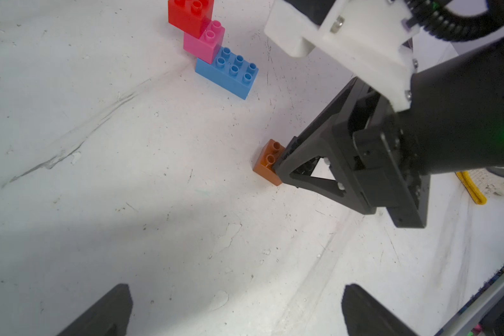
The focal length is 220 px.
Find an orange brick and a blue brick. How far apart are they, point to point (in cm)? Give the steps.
Orange brick: at (273, 149), depth ≈ 22.0 cm
Blue brick: at (230, 72), depth ≈ 22.8 cm
Gap in the image plane ≈ 8.9 cm
Depth gap = 22.8 - 22.0 = 0.8 cm
Total distance = √(gap in the image plane² + depth gap²) = √(8.9² + 0.8²) = 8.9 cm
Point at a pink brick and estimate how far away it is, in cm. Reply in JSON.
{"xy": [203, 46], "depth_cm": 21.0}
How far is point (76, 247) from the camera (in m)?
0.161
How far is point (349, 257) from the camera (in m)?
0.226
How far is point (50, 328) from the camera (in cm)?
14.3
